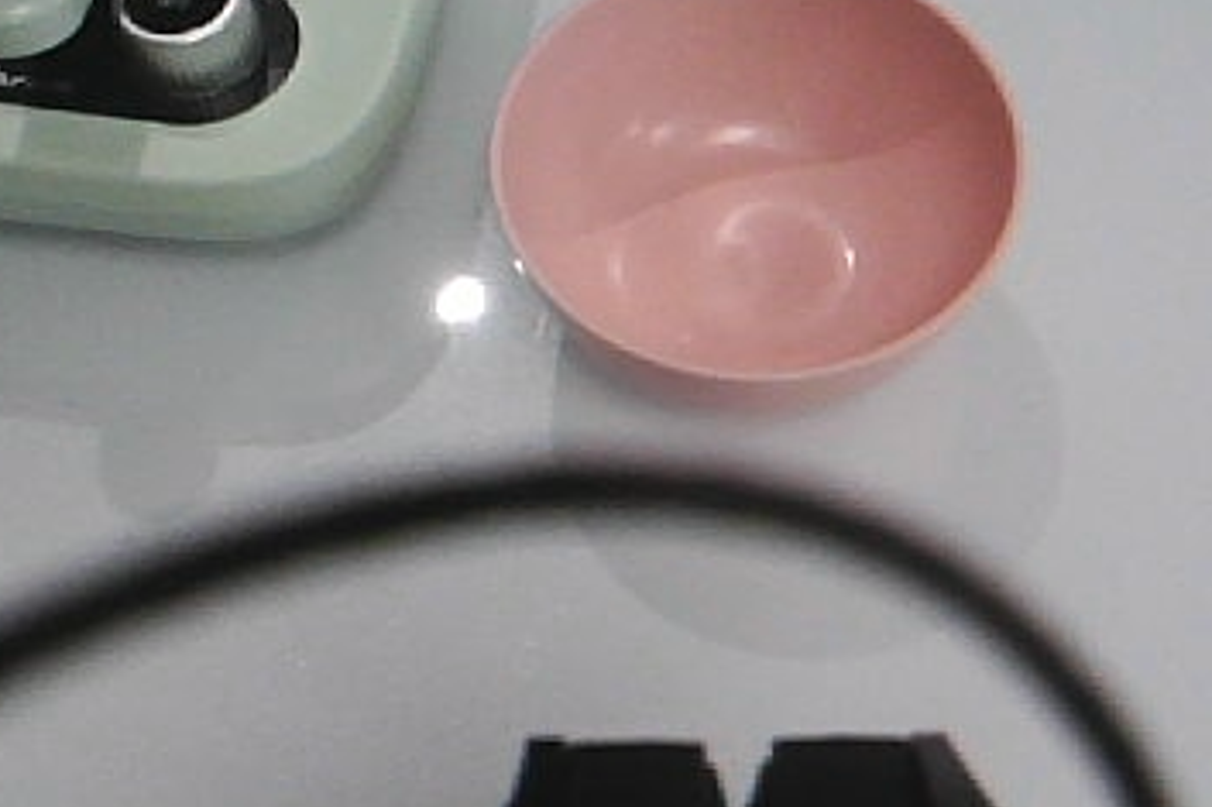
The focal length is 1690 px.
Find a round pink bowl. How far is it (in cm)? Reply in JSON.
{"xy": [760, 159], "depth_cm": 47.6}
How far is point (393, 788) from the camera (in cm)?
40.5
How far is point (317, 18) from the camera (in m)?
0.440
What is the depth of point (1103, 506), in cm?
44.1
